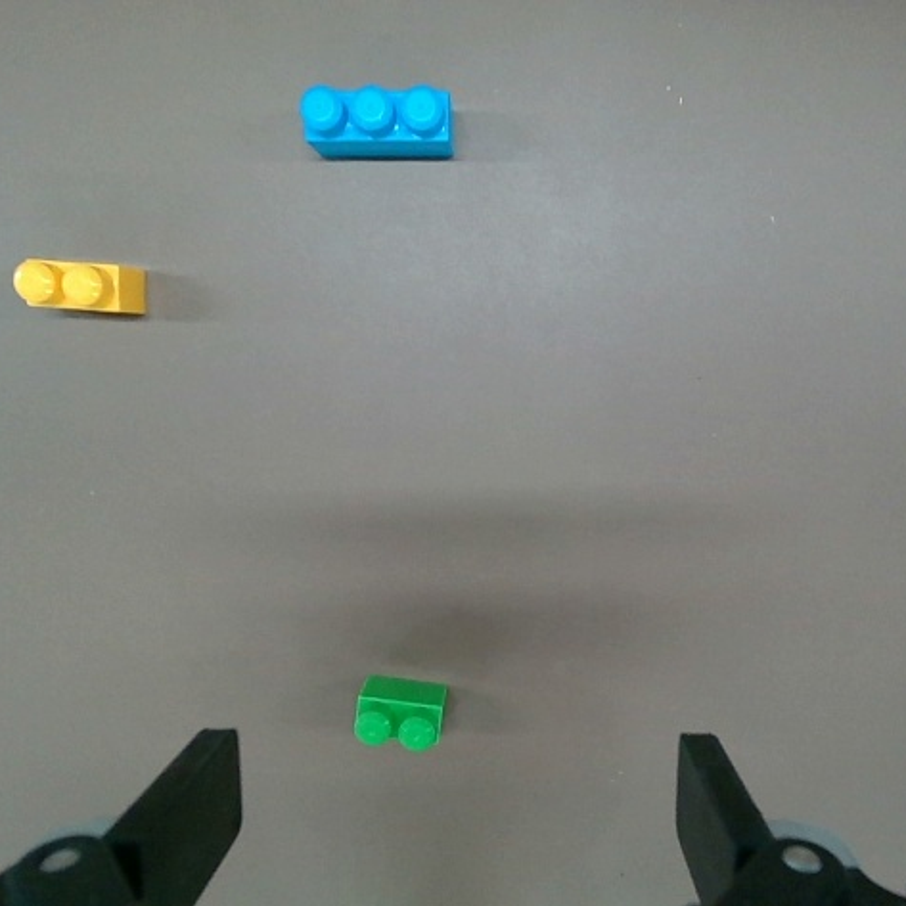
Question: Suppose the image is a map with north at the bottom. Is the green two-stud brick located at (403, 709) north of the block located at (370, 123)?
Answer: yes

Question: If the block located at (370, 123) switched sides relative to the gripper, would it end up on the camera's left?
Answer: no

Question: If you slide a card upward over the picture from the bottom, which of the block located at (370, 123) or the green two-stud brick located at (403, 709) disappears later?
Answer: the block

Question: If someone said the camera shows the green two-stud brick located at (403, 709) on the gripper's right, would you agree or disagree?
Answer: disagree

